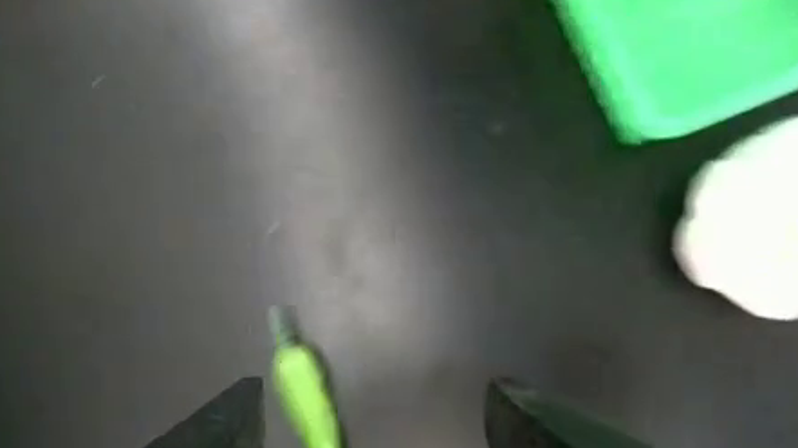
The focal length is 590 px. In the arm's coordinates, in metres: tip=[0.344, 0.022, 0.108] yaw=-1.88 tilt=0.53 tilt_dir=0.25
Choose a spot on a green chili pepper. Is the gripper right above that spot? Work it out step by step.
Green chili pepper: pixel (307, 409)
Where the gripper would land: (451, 387)
Error right in the picture: about -0.050 m
Error up in the picture: about -0.009 m
Picture right, in the arm's axes = (cos(yaw), sin(yaw)) = (cos(-1.88), sin(-1.88)) = (-0.304, -0.953)
Picture up, in the arm's axes = (-sin(yaw), cos(yaw)) = (0.953, -0.304)
Move = error right * picture right + error up * picture up = -0.050 * (-0.304, -0.953) + (-0.009) * (0.953, -0.304) = (0.007, 0.050) m
New position = tip + move = (0.344, 0.022) + (0.007, 0.050) = (0.351, 0.072) m
Length of the move = sqrt(0.007^2 + 0.050^2) = 0.050 m
Lined up (within 0.02 m)? 0.050 >= 0.02, so no
